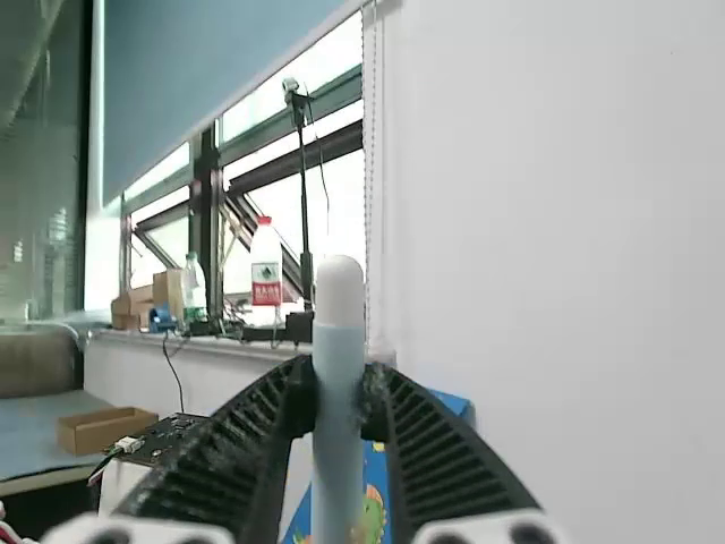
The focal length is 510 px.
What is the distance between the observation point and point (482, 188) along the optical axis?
643 millimetres

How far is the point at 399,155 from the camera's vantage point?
2.516 feet

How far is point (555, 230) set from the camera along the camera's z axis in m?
0.560

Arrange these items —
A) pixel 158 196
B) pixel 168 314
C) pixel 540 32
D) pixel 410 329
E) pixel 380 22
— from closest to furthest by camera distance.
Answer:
1. pixel 540 32
2. pixel 410 329
3. pixel 380 22
4. pixel 168 314
5. pixel 158 196

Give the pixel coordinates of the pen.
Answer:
[338, 306]

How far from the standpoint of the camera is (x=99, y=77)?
257.1 centimetres

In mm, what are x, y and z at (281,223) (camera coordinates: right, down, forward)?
(-276, -146, 1525)

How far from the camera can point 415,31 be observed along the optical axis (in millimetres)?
763

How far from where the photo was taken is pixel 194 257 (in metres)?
1.648

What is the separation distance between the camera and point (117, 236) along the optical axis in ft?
9.215

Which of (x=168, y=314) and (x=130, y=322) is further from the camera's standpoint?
(x=130, y=322)

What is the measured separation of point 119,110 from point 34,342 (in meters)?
1.209

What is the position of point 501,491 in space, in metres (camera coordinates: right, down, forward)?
(0.021, 0.036, 0.084)

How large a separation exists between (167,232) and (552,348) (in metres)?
2.203

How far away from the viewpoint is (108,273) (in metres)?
2.774

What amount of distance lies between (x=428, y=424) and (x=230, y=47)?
1.365m

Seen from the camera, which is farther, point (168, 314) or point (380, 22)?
point (168, 314)

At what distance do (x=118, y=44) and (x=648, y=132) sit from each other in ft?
7.668
